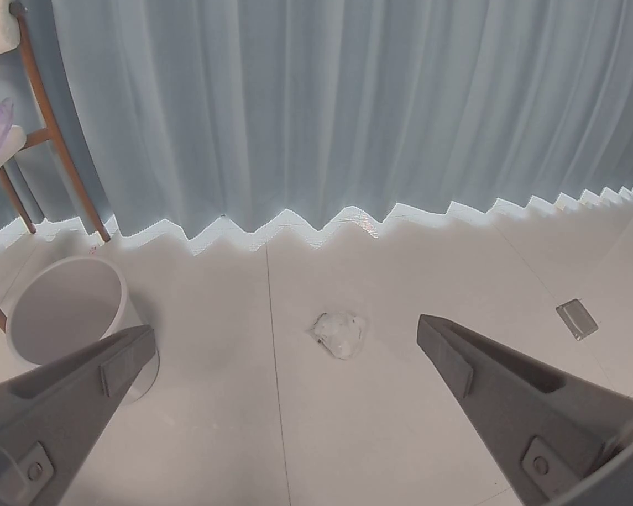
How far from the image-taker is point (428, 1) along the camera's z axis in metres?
0.436

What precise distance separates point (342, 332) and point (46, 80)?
35.02 inches

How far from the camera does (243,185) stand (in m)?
0.691

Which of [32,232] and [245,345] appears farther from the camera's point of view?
[32,232]

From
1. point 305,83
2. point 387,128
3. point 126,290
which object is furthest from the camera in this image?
point 387,128

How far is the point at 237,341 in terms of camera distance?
0.617 metres

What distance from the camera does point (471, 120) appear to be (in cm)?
67.5

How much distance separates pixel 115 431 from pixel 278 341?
377mm

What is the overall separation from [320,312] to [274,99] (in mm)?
507

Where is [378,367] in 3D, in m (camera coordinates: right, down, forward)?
(0.128, 0.237, 0.594)

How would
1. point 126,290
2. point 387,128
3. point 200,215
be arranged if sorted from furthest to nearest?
point 200,215, point 387,128, point 126,290

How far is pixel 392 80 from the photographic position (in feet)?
1.909

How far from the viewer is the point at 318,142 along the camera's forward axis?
25.32 inches

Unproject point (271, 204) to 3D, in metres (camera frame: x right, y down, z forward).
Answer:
(-0.125, -0.133, 0.792)

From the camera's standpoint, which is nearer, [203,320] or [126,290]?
[126,290]

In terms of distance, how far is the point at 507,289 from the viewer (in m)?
0.722

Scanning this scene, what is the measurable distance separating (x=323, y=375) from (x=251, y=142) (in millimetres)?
524

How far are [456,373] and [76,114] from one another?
888 mm

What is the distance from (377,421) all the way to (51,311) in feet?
2.107

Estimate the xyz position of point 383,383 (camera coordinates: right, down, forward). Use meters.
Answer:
(0.134, 0.263, 0.570)

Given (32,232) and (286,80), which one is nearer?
(286,80)

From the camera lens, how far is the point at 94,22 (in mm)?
378

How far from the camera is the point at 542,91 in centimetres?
63.2
